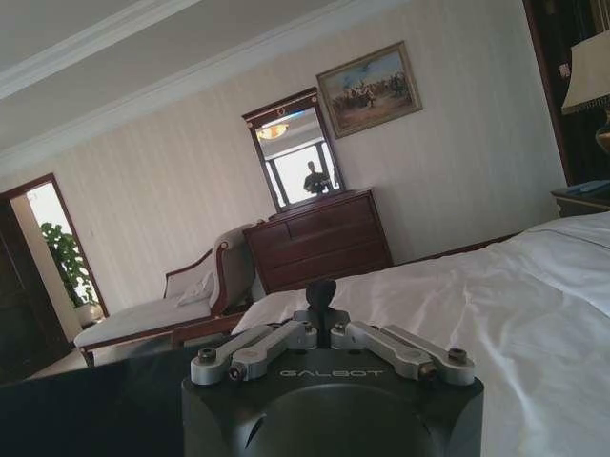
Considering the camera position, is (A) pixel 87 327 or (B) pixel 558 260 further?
(A) pixel 87 327

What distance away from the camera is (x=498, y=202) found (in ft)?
10.74

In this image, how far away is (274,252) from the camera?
326.2 cm

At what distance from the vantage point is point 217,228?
3834 millimetres

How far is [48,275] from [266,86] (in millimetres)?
3497

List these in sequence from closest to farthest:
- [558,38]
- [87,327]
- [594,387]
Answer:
[594,387], [558,38], [87,327]

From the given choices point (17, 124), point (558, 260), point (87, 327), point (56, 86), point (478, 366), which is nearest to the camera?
point (478, 366)

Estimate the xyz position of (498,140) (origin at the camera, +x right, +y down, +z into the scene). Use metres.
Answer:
(1.688, -0.781, 3.184)

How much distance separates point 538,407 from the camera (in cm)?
60.2

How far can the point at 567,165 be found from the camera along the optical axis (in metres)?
3.01

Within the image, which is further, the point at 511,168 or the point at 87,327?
the point at 87,327

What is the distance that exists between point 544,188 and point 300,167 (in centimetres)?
212.9

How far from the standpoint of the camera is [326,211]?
3107 millimetres

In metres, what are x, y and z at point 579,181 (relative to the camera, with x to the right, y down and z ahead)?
(2.241, -0.405, 2.990)

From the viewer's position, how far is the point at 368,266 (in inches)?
122.41

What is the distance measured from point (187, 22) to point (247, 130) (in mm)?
1071

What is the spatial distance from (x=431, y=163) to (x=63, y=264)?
4791mm

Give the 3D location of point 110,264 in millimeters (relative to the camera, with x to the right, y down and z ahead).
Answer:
(-2116, 363, 4144)

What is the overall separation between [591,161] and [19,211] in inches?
228.79

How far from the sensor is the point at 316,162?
3.50 meters

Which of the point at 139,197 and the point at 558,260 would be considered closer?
the point at 558,260

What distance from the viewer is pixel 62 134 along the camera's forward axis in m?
3.98

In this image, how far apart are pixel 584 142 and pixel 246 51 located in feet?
9.69
